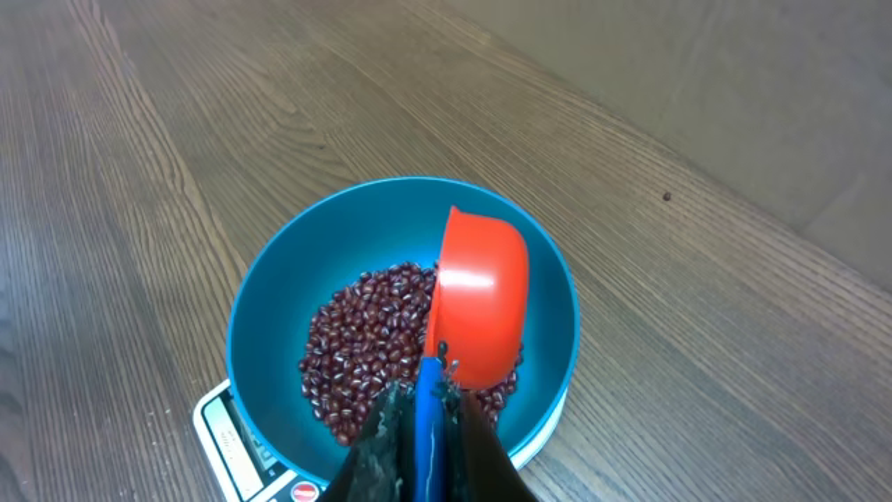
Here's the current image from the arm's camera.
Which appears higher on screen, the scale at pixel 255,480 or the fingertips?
The fingertips

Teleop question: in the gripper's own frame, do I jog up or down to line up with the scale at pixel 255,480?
Down

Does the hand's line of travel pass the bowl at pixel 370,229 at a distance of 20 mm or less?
No

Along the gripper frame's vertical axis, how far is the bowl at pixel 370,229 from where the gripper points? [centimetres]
Down: 3.6 cm

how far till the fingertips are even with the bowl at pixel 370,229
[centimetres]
Roughly 19.2 cm

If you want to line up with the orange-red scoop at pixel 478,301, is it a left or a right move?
Right

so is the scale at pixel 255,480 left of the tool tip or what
Yes

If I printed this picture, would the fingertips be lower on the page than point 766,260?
Yes

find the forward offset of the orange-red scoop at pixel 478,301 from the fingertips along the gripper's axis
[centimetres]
Roughly 5.4 cm

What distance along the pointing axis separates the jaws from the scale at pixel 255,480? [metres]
Roughly 0.104 m

